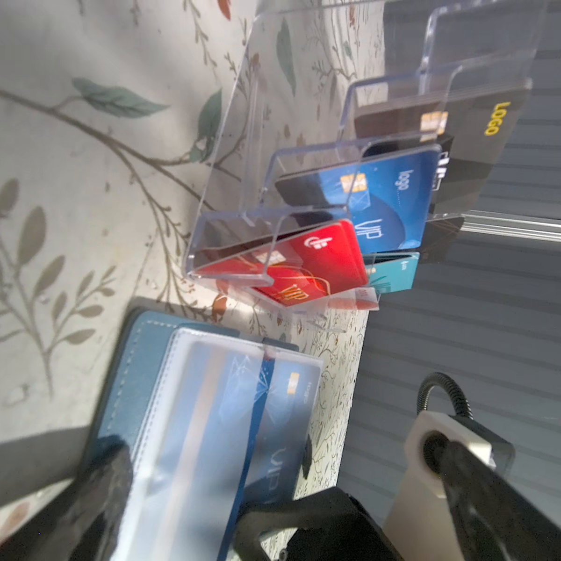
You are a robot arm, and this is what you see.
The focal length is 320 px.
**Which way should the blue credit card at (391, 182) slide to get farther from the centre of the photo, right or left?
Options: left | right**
right

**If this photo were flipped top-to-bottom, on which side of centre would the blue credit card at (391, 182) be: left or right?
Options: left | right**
right

